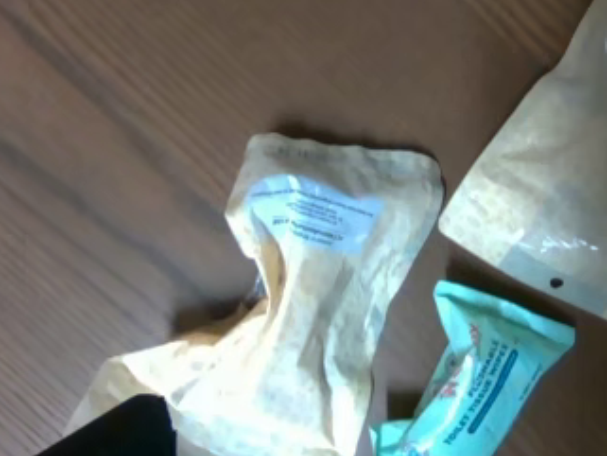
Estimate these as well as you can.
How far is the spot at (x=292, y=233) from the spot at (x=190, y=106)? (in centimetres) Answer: 11.8 cm
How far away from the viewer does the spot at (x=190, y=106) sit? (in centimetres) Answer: 38.2 cm
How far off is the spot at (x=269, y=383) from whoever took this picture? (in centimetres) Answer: 33.1 cm
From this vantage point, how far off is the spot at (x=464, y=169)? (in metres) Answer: 0.359 m
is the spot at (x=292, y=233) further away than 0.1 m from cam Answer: yes
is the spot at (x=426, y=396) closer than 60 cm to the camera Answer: yes
